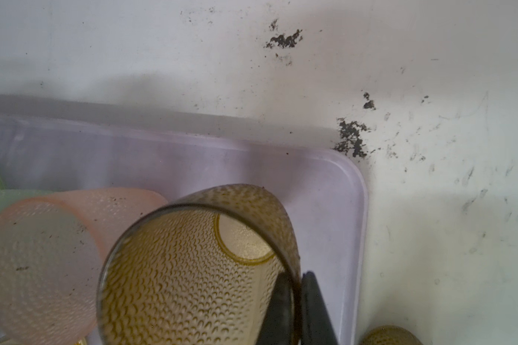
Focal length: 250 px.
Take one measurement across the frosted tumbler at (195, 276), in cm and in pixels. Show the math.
Actual span: about 7.0 cm
Opposite edges: (101, 276), (298, 276)
Apparent span = 298 - 101 = 197 px
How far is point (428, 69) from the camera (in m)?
0.185
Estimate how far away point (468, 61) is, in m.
0.182
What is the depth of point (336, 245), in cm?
19.0
